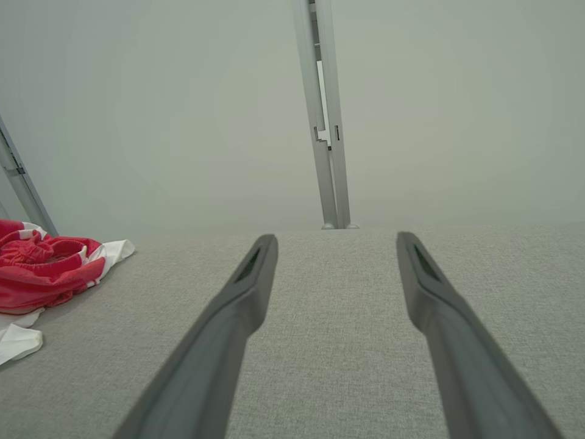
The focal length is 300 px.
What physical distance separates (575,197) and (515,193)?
134mm

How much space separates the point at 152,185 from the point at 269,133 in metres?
0.417

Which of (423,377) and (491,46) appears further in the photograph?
(491,46)

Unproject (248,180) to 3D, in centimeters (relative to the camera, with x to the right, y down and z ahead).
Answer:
(-11.8, -10.7, 86.1)

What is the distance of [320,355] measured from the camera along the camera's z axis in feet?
0.889

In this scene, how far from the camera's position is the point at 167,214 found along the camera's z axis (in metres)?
0.993

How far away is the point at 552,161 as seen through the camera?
2.006 ft

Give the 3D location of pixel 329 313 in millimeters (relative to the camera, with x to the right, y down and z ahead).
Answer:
(39, 99, 314)

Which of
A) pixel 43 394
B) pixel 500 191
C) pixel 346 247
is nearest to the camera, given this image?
pixel 43 394

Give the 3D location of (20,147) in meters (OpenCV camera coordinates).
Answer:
(-0.885, -0.236, 1.046)

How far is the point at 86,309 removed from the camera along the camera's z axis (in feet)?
1.353

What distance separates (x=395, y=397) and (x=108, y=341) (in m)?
0.304

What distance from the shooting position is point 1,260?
404mm

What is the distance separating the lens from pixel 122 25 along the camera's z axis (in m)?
0.780

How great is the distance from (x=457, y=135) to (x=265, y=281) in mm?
708

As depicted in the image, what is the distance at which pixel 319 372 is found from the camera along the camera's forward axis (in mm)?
255

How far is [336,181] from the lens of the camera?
784mm

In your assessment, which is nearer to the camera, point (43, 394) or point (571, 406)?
point (571, 406)

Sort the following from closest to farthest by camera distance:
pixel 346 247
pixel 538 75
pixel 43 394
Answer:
pixel 43 394
pixel 346 247
pixel 538 75

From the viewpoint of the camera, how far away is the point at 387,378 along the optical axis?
0.237 metres

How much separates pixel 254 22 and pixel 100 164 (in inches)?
25.29

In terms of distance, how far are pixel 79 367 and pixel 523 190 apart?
85.9 centimetres

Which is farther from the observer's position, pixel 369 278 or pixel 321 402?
pixel 369 278
